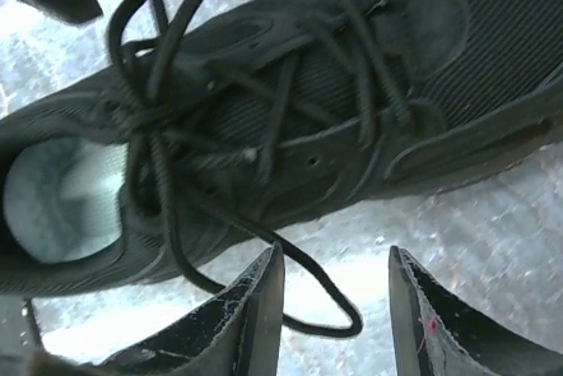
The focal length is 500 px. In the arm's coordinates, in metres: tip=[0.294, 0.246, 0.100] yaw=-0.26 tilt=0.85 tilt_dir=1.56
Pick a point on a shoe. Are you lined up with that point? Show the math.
Shoe: at (456, 45)
Where the gripper would land, going straight down: (388, 227)
Gap right in the image ≈ 0.035 m
Gap up in the image ≈ 0.064 m
Image right, in the arm's axes = (cos(yaw), sin(yaw)) = (cos(-0.26), sin(-0.26)) = (0.966, -0.257)
Image up, in the arm's axes = (-sin(yaw), cos(yaw)) = (0.257, 0.966)
Move = gap right × image right + gap up × image up = 0.035 × (0.966, -0.257) + 0.064 × (0.257, 0.966) = (0.050, 0.053) m
New position = tip + move = (0.294, 0.246) + (0.050, 0.053) = (0.344, 0.299) m
Length of the move = √(0.050² + 0.053²) = 0.073 m
Lined up (within 0.02 m)? 0.073 ≥ 0.02, so no
